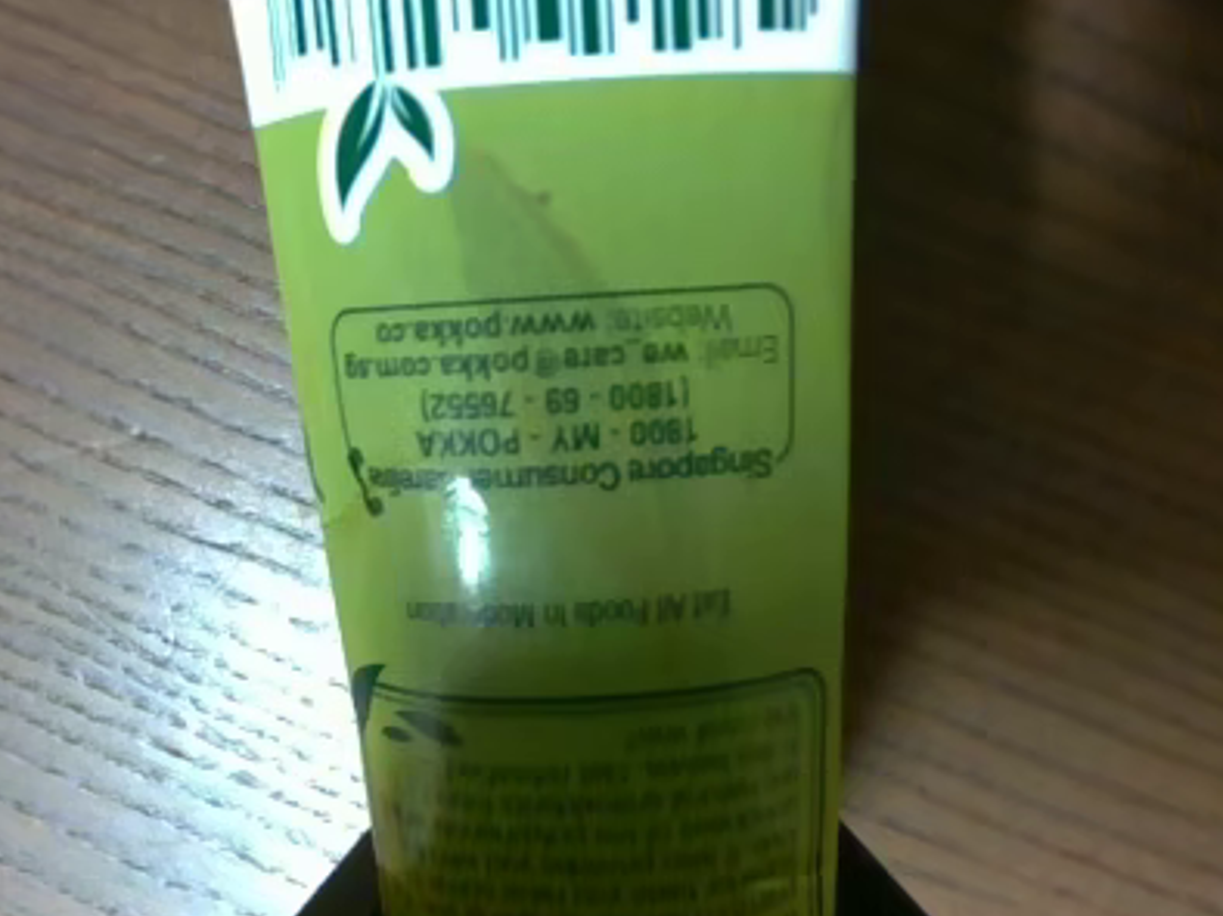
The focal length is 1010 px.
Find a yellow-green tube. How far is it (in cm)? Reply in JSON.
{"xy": [560, 147], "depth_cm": 5.7}
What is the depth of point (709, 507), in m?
0.062
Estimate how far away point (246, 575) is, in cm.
12.6
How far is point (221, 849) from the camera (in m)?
0.137
